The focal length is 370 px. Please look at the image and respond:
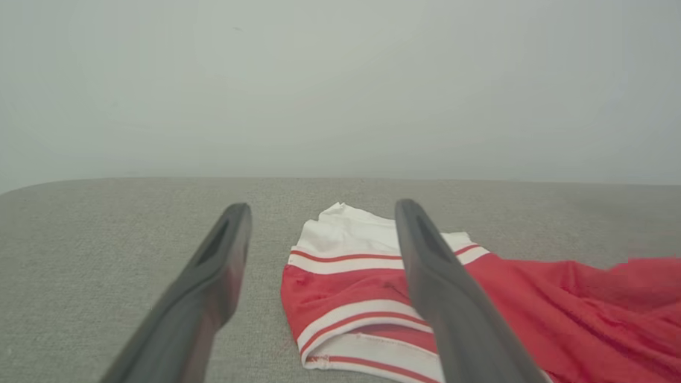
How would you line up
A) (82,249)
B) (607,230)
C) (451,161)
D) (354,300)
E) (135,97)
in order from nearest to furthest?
(354,300) → (82,249) → (607,230) → (135,97) → (451,161)

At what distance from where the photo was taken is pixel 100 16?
0.51 m

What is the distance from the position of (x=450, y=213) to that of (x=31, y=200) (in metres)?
0.48

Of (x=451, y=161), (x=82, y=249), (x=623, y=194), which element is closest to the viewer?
(x=82, y=249)

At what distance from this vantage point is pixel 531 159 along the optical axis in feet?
2.22

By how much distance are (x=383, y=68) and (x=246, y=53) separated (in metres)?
0.21

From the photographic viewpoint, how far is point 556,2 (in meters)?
0.54

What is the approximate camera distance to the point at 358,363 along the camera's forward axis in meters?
0.24

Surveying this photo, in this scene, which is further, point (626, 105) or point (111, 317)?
point (626, 105)

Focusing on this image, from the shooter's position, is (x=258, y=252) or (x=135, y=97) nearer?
(x=258, y=252)

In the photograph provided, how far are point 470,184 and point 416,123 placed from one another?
0.19 m

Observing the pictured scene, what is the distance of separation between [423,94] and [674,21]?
429 millimetres

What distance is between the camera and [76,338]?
24.4 centimetres

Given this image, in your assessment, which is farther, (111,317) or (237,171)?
(237,171)

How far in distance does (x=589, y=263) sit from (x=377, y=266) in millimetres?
208

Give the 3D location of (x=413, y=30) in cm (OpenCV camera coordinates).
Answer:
(10.9, -24.6, 55.0)

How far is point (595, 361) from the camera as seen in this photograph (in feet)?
0.71

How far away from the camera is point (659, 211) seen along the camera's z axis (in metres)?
0.43

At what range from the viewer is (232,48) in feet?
1.79

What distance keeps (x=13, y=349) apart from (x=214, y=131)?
1.403ft

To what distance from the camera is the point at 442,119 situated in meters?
0.62

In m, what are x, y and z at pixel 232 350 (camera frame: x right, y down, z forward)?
(-0.072, 0.106, 0.241)

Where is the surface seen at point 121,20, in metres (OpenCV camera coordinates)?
(-0.320, -0.250, 0.517)
